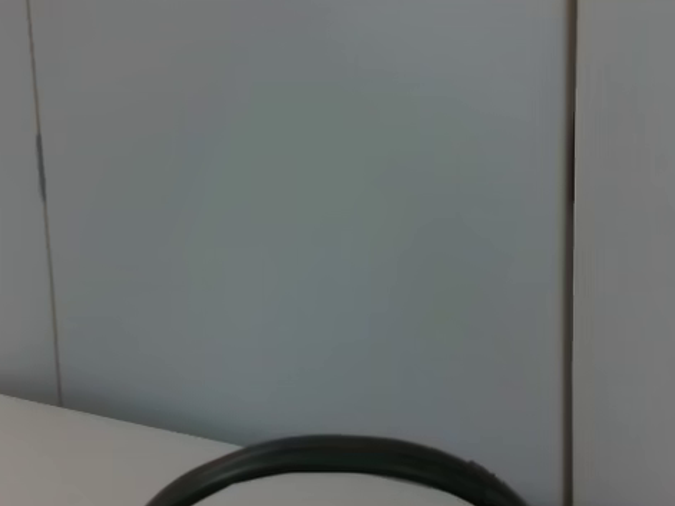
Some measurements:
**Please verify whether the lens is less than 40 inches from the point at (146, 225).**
yes

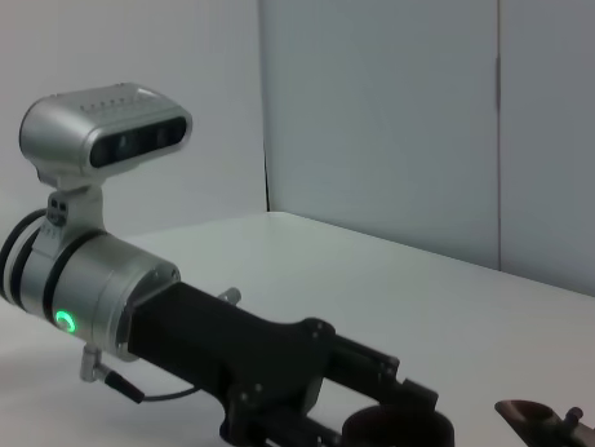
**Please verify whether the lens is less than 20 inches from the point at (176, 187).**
no

